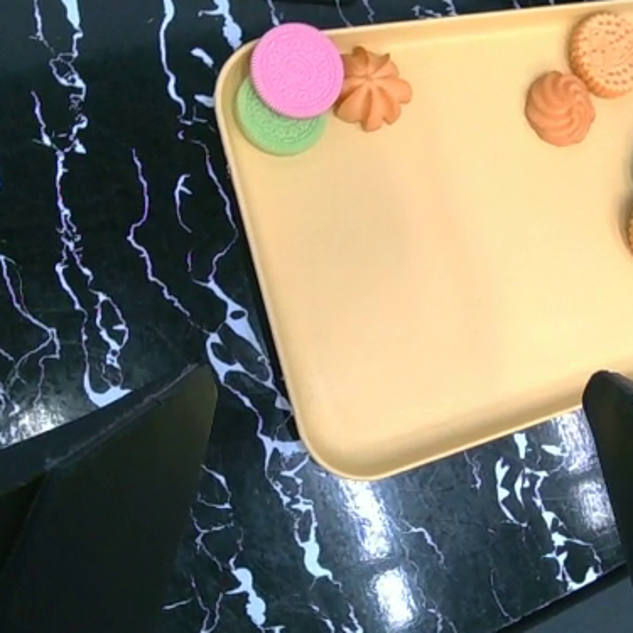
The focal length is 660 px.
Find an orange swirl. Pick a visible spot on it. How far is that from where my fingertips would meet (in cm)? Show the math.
Where the fingertips would meet: at (400, 387), depth ~ 14.9 cm
Orange swirl: at (373, 88), depth ~ 33.1 cm
Forward = object depth - fingertip depth = 33.1 - 14.9 = 18.2 cm
Right of the fingertips ~ -1.6 cm
Down from the fingertips ~ -12.6 cm
Distance = sqrt(forward**2 + right**2 + down**2) = sqrt(18.2**2 + (-1.6)**2 + (-12.6)**2) = 22.2 cm
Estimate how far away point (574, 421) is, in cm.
37.0
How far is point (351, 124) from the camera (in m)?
0.338
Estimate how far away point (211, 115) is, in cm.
31.9
